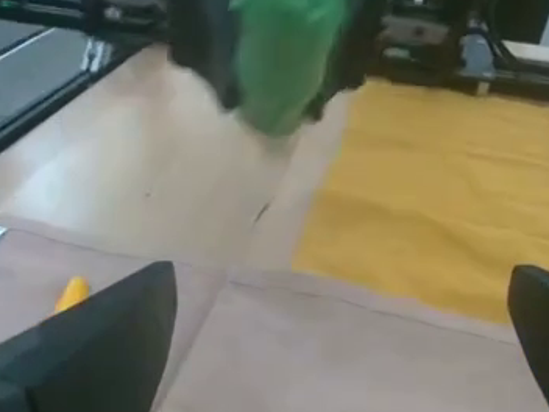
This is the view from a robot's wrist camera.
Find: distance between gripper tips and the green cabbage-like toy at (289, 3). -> 8.4 cm
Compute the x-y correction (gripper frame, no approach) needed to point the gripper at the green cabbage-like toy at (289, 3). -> left by 1.1 cm, up by 6.1 cm
